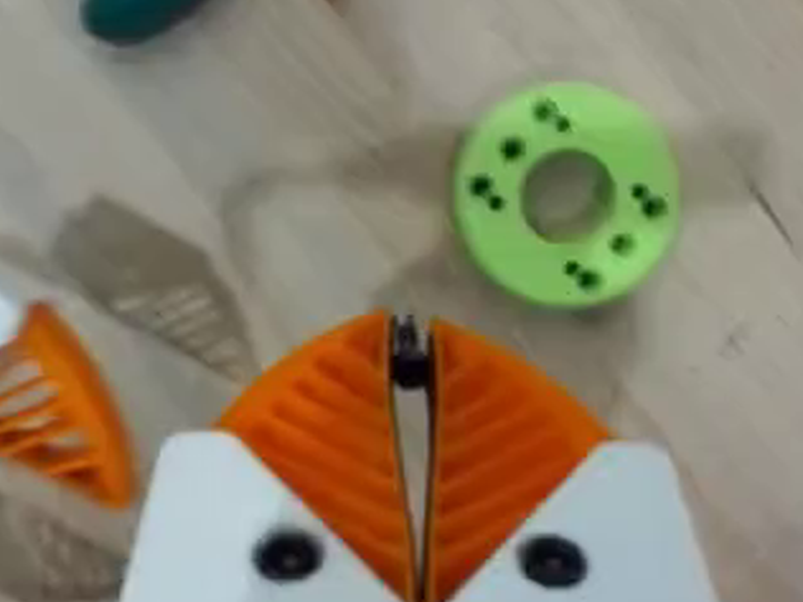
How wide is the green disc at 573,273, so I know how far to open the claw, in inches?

3.5 in

